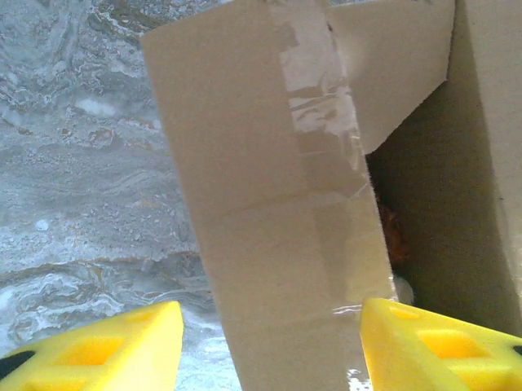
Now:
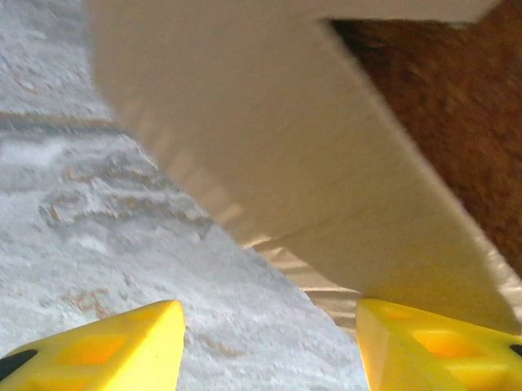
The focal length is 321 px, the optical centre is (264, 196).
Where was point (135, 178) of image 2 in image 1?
[65, 299]
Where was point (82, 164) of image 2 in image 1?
[28, 299]
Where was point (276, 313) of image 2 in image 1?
[191, 366]
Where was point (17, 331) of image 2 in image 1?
out of view
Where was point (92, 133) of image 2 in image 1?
[29, 278]
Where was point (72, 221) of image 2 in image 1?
[31, 338]
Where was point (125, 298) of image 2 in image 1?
hidden
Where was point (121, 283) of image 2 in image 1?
hidden
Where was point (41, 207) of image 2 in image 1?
[8, 334]
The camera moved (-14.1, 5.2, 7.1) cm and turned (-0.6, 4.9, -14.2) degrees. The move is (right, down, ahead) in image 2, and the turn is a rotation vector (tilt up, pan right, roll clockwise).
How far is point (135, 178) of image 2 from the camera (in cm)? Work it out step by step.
Match in image 1: (65, 299)
Lens distortion: small
Without the rotation = (65, 299) rotated by (0.6, -4.9, 14.2) degrees = (5, 243)
Disparity in x = 5 - 135 = -130 px
Pixels from centre = 5 - 264 = -259 px
Depth = (focal length * move right - pixels from centre * move ahead) / disparity = (321 * (-14.1) - (-259) * 7.1) / (-130) = (-4526.1 - (-1838.9)) / (-130) = -2687.2 / (-130) = 20.7 cm
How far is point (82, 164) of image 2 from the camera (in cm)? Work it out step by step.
Match in image 1: (28, 299)
Lens distortion: small
Without the rotation = (28, 299) rotated by (0.6, -4.9, 14.2) degrees = (-36, 234)
Disparity in x = -36 - 82 = -118 px
Pixels from centre = -36 - 264 = -300 px
Depth = (focal length * move right - pixels from centre * move ahead) / disparity = (321 * (-14.1) - (-300) * 7.1) / (-118) = (-4526.1 - (-2130)) / (-118) = -2396.1 / (-118) = 20.3 cm
